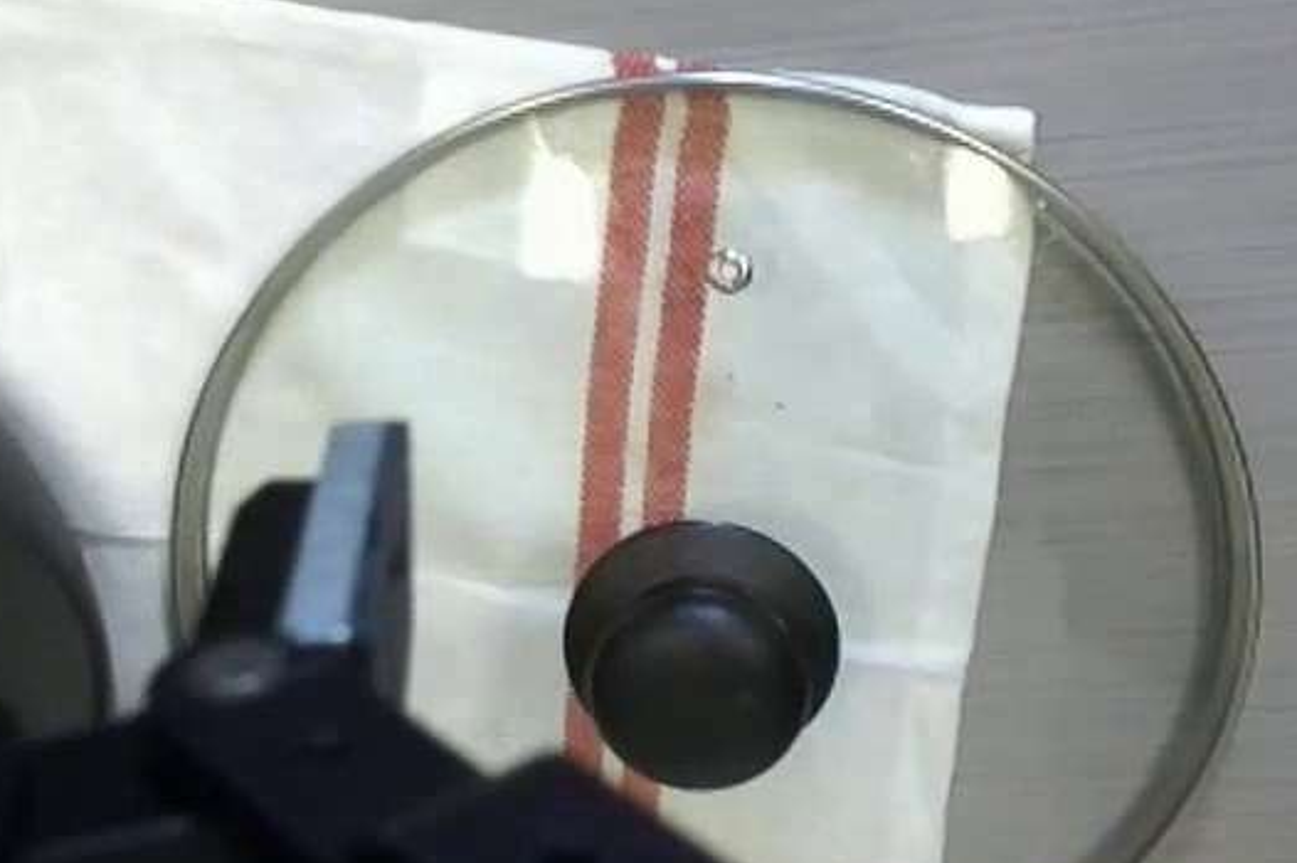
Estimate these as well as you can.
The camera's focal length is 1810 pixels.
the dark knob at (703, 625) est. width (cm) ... 5.4
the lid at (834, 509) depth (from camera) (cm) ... 41.6
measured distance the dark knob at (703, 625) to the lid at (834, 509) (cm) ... 6.1
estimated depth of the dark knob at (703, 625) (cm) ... 36.9
